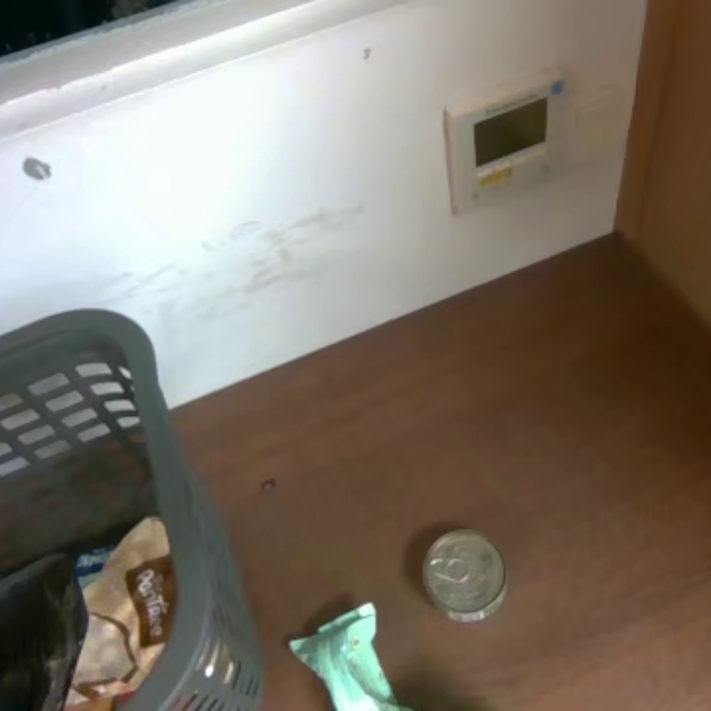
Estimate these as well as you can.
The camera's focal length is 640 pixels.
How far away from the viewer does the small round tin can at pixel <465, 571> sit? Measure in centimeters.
57.7 centimeters

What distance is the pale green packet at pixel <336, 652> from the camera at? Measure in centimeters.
53.0 centimeters

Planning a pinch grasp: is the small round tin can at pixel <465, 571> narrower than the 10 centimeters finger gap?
Yep

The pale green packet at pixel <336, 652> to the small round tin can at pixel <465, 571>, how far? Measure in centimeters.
13.0 centimeters

